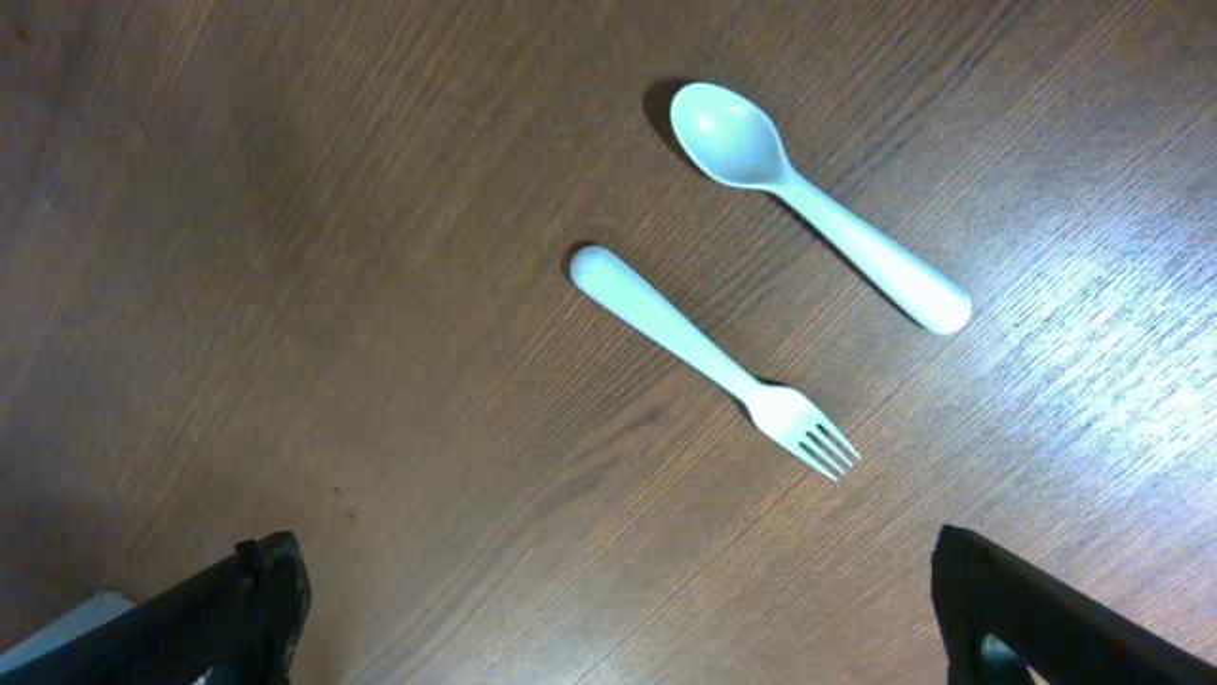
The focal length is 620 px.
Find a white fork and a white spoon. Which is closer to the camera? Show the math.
White fork: at (784, 411), depth ≈ 29.2 cm
White spoon: at (725, 126), depth ≈ 25.7 cm
Compare the depths: 25.7 < 29.2
Closer: white spoon
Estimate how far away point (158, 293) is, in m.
0.313
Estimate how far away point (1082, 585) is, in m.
0.305
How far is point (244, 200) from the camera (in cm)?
29.5
